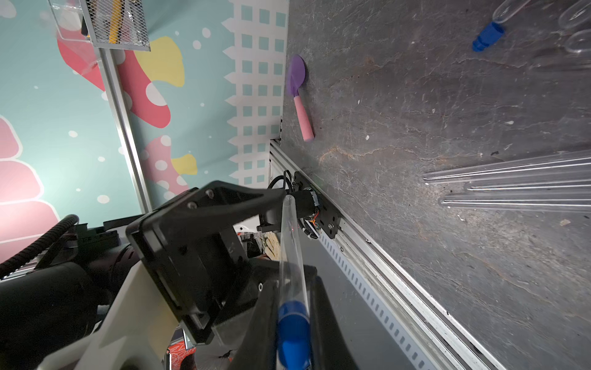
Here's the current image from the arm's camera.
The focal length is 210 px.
I need to point straight at the blue stopper @ (493, 31). How much left/right, how much up/down? -> 18.2 cm right; 11.6 cm up
how far away is the blue stopper @ (493, 31) from the camera in this shot -> 18.8 cm
